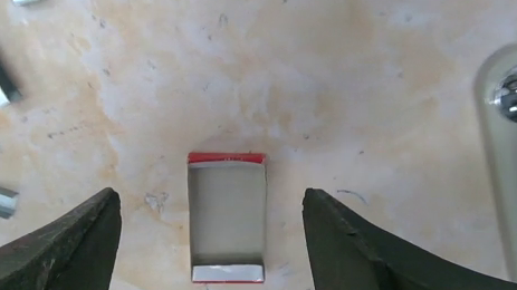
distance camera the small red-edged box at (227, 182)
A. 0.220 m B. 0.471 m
A
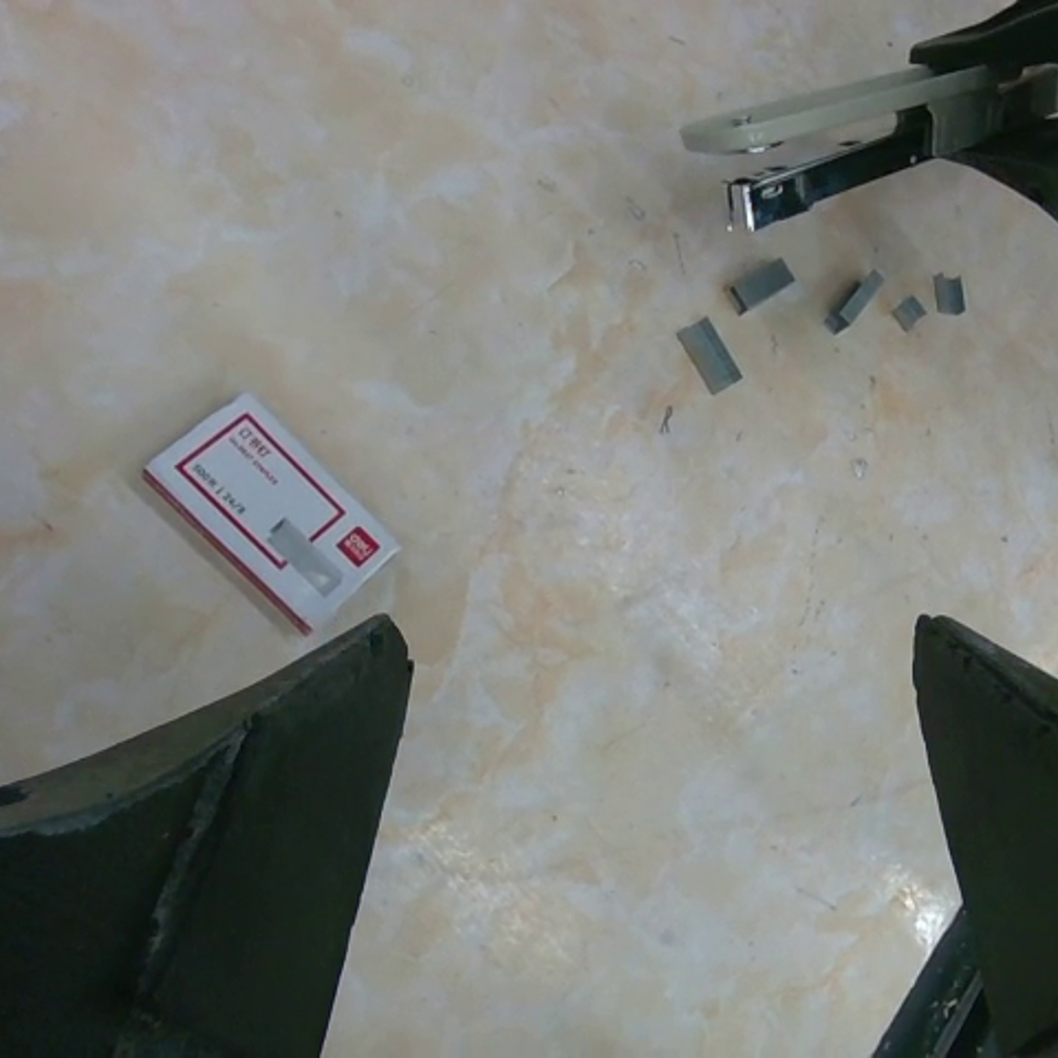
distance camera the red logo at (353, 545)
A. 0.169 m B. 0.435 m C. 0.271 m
C
